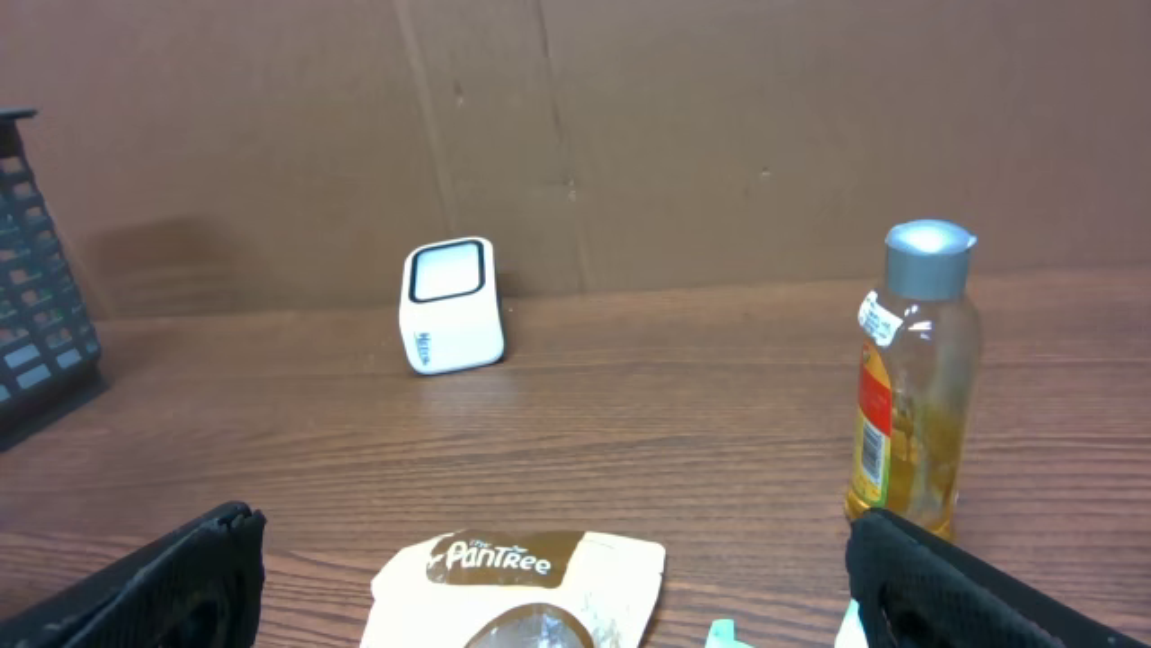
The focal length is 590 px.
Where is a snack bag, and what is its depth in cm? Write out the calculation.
Location: (481, 587)
Opposite edges: (373, 589), (659, 589)
Span in pixels = 659 - 373 = 286 px
True span ~ 14.3 cm
Distance from the camera = focal length * true span / span in pixels = 590 * 14.3 / 286 = 29.5 cm
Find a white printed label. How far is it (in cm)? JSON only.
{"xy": [882, 323], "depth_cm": 25.0}
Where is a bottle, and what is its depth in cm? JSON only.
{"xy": [918, 312], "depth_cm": 24.0}
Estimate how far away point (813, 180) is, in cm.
55.0
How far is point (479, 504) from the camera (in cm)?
37.4
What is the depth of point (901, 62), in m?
0.492
